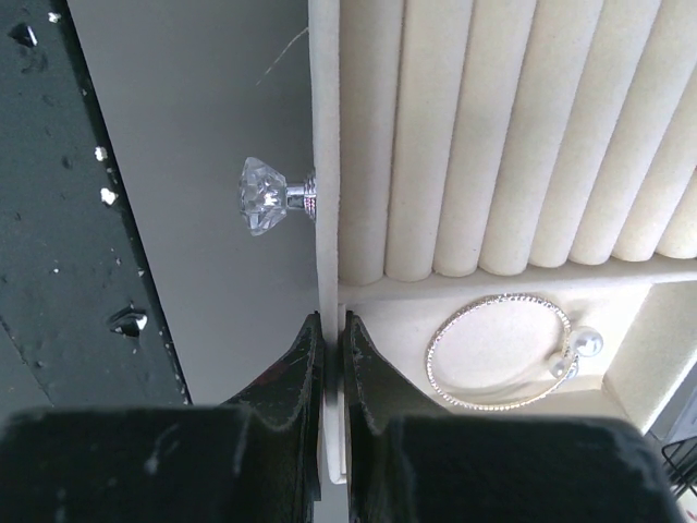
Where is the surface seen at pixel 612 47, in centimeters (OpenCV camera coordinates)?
(8.6, -7.1, 13.8)

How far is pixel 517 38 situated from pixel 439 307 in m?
0.116

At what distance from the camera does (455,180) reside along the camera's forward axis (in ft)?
0.516

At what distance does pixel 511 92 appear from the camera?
14.2 centimetres

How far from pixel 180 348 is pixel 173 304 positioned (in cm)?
3.0

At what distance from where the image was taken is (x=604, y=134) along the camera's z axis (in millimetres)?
153

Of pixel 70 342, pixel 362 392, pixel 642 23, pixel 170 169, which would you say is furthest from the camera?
pixel 70 342

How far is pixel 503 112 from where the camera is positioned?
0.146m

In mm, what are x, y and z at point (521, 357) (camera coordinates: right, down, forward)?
(93, 50, 229)

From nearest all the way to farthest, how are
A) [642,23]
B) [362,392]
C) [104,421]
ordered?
[104,421]
[362,392]
[642,23]

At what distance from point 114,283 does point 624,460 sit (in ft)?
0.662

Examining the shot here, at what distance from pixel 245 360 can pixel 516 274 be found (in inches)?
5.89

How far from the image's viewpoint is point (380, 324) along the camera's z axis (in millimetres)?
203

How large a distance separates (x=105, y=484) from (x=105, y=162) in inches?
6.30

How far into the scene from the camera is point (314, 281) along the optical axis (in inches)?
8.57

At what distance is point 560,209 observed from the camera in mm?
167

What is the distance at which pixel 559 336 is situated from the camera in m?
0.225

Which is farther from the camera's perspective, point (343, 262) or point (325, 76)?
point (343, 262)

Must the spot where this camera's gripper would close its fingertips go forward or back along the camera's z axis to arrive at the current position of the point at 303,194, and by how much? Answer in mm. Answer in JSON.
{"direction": "forward", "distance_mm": 25}

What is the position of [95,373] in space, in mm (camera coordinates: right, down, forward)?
(-128, 55, 214)

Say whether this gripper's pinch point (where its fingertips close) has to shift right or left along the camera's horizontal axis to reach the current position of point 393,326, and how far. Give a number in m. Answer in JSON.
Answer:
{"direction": "right", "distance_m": 0.025}

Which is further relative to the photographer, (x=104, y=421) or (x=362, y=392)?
(x=362, y=392)

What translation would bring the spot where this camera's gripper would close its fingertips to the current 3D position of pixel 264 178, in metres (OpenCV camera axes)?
(-0.030, -0.055, 0.024)

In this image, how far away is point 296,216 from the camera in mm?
194

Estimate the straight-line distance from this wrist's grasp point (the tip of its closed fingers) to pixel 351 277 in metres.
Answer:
0.027

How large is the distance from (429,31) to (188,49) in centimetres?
8.2

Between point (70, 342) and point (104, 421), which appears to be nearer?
point (104, 421)
